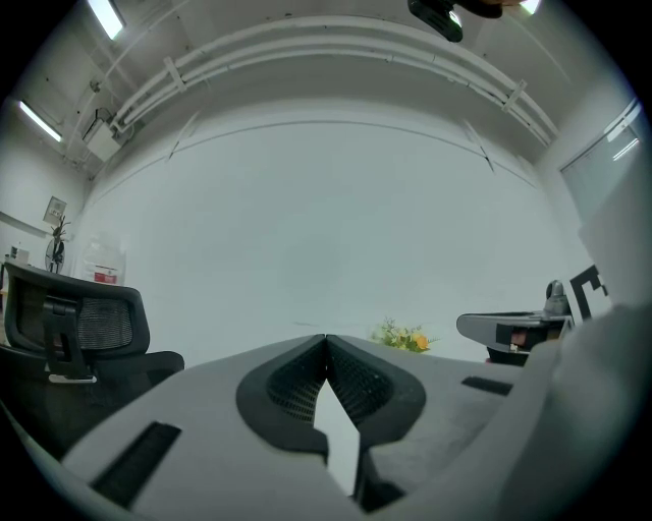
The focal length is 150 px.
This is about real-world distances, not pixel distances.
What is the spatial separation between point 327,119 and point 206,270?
3.502ft

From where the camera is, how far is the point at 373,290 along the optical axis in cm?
53.1

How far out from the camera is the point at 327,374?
0.339ft

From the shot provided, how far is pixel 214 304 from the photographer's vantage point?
0.531 meters

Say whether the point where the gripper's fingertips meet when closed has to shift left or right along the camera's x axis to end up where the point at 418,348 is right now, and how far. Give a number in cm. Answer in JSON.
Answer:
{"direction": "right", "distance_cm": 25.9}

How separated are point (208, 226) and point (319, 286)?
0.590 meters

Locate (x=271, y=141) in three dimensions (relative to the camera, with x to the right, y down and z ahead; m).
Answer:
(-0.309, -0.674, 0.720)

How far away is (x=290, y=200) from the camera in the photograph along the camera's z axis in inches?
24.56

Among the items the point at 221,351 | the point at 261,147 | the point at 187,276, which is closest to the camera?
the point at 221,351

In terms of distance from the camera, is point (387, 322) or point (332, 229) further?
point (332, 229)

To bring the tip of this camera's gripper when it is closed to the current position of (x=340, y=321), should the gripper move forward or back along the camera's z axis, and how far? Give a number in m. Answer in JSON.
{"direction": "forward", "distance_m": 0.400}

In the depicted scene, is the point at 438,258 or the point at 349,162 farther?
the point at 349,162

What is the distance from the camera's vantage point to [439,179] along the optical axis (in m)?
0.644

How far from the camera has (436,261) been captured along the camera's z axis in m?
0.548

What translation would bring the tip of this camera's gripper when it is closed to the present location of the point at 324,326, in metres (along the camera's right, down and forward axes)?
(-0.013, 0.175, 0.398)

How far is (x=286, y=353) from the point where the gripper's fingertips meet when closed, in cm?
4.3

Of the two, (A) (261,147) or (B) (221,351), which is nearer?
(B) (221,351)

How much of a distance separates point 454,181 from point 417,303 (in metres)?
0.711

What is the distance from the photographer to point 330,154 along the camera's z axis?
0.683 meters

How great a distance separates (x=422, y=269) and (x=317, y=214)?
471mm

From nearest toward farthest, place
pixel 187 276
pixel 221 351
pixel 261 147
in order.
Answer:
pixel 221 351, pixel 187 276, pixel 261 147

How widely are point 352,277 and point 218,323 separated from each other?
0.557 m

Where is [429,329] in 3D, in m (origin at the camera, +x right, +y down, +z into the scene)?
(0.390, 0.260, 0.488)

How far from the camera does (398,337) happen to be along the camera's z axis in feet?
1.328

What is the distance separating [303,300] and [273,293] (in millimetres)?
112

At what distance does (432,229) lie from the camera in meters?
0.581

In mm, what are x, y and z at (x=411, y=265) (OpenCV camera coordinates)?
(327, 18, 548)
